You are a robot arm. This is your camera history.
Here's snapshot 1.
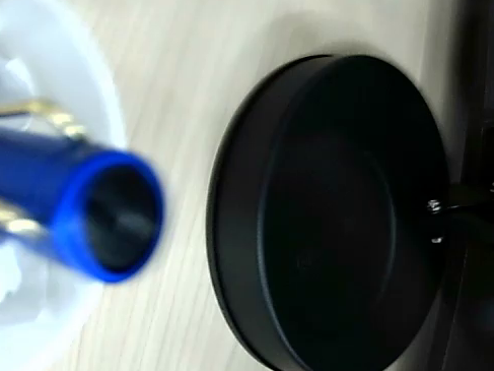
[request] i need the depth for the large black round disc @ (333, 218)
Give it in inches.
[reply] 11.5
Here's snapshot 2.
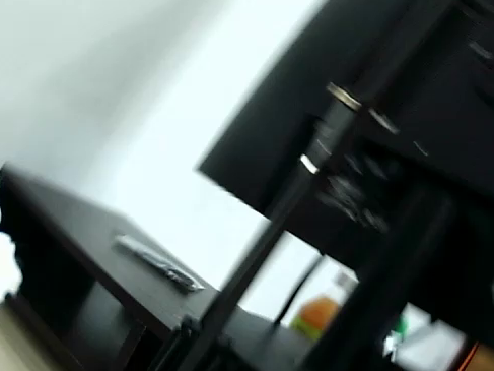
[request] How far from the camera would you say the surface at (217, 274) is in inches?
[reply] 37.5
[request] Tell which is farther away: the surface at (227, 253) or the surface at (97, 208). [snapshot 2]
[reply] surface at (227, 253)
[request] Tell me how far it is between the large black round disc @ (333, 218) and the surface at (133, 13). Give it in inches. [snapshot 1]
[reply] 5.4
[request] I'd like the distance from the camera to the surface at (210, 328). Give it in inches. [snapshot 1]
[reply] 9.7
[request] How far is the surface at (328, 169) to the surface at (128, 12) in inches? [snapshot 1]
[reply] 4.9
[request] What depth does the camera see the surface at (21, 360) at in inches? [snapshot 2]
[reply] 17.9
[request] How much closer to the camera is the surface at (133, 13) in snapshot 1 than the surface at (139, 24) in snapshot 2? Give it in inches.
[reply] 18.9
